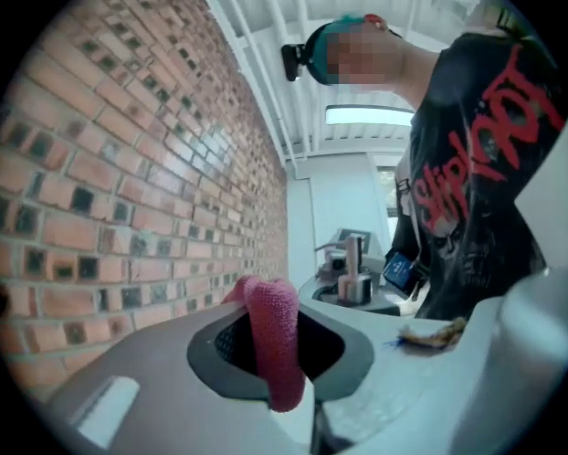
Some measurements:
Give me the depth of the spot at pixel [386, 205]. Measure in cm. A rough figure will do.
around 164 cm
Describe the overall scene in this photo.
A brick wall runs along the left side of a room with a pale ceiling, and a person in a dark shirt with red lettering stands on the right. In the foreground, a soft pinkish-red textured item hangs over a dark-rimmed opening. Some equipment sits on a light surface further back.
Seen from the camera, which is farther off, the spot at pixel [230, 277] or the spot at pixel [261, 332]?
the spot at pixel [230, 277]
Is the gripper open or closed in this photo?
It isn't clear from this photo whether the gripper is open or closed.
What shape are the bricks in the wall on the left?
Mostly rectangular
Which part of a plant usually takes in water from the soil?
The roots
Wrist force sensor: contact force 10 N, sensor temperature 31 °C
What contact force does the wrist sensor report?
The wrist sensor reports a contact force of 10 N.
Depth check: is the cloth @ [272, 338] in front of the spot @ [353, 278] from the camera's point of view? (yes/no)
yes
